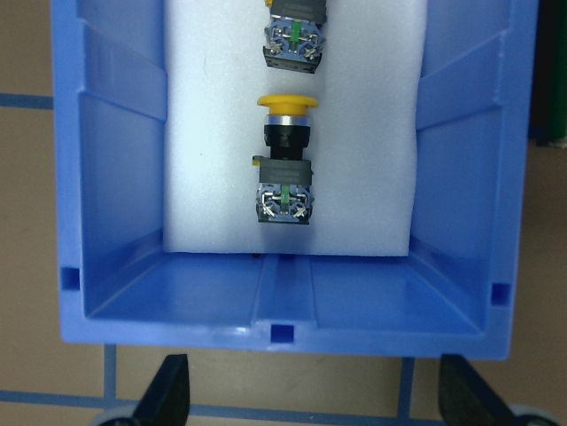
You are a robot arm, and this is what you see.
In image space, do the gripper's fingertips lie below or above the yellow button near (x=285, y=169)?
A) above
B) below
B
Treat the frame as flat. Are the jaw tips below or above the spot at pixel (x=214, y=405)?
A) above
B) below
A
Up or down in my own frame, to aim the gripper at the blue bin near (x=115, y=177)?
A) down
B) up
B
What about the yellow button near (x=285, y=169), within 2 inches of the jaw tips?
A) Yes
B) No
B
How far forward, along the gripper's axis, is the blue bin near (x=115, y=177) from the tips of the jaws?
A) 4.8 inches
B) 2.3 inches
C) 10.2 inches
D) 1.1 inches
B
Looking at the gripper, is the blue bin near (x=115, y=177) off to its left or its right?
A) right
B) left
B
